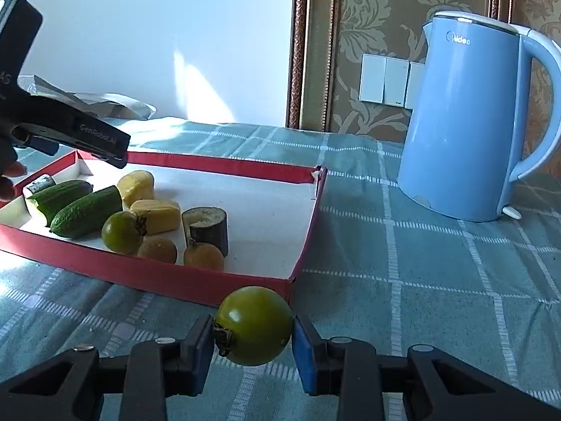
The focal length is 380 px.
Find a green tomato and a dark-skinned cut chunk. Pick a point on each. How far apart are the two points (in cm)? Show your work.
Green tomato: pixel (122, 232), depth ≈ 28.7 cm
Dark-skinned cut chunk: pixel (207, 224), depth ≈ 28.3 cm
Difference across the image ≈ 7.0 cm
Depth difference = 28.7 − 28.3 = 0.4 cm
Total distance = √(difference across the image² + depth difference²) = √(7.0² + 0.4²) = 7.0 cm
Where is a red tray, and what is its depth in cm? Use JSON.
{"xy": [161, 273], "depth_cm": 25.0}
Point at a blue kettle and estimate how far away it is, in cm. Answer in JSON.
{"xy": [463, 116], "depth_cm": 34.5}
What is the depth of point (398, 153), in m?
0.55
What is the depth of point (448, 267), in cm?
30.3
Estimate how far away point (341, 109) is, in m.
0.66
